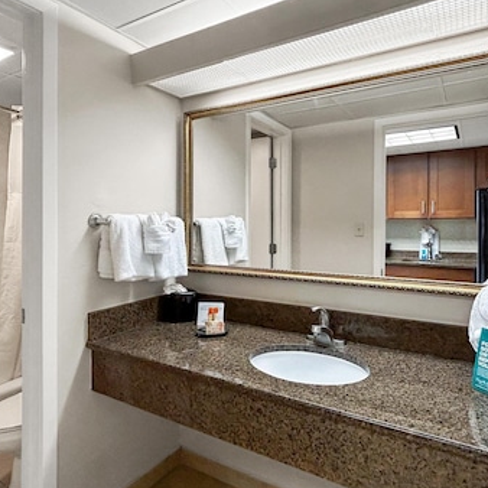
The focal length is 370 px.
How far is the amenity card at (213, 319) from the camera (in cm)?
161.8
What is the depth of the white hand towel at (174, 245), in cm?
172.1
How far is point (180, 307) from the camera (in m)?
1.778
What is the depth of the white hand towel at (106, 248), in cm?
155.7
